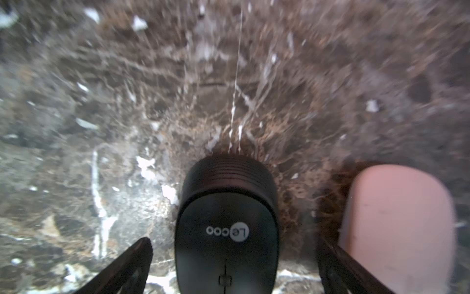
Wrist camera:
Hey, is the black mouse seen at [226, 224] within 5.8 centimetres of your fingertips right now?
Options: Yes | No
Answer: Yes
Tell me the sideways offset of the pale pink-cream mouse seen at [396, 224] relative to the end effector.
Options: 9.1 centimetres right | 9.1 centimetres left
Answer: 9.1 centimetres right
